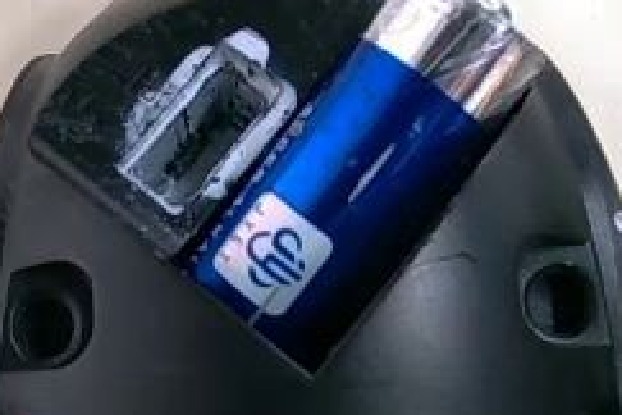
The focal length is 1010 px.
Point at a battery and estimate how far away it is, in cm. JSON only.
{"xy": [367, 170], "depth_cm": 7.9}
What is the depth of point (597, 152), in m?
0.086
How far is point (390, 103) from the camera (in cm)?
7.9
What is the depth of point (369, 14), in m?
0.084
